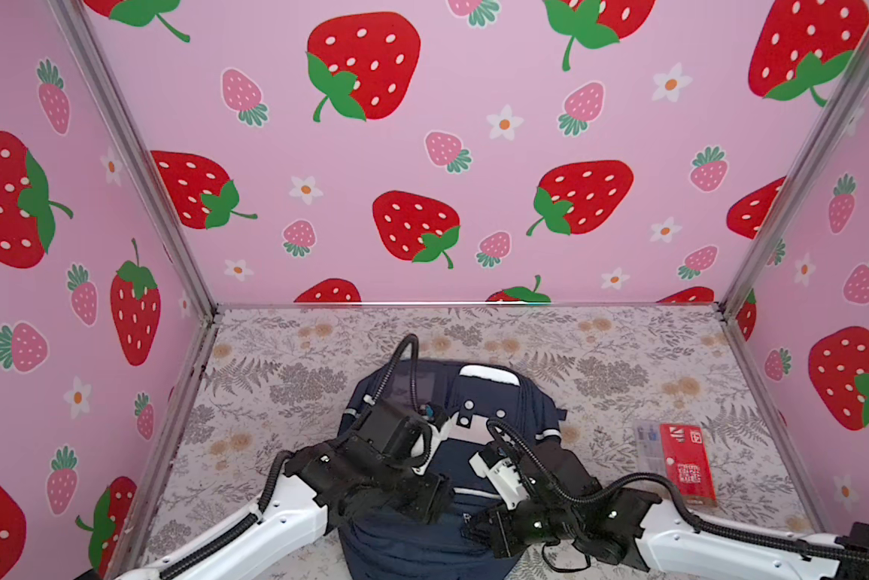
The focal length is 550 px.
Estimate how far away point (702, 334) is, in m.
1.20
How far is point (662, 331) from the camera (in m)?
1.20
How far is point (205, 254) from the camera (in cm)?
115.5
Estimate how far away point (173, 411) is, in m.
1.12
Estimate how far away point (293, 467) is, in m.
0.56
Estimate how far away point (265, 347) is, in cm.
117.5
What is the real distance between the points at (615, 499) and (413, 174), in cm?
69.8
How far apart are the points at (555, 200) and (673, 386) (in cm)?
44.0
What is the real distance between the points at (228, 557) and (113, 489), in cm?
59.2
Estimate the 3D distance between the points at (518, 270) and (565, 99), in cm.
37.1
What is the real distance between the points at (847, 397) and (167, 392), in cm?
126.3
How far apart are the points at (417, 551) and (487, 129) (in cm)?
71.6
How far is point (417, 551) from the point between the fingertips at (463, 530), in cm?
7.2
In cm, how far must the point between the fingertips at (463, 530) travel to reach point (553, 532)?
15.8
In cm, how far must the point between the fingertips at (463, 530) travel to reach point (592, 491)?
23.1
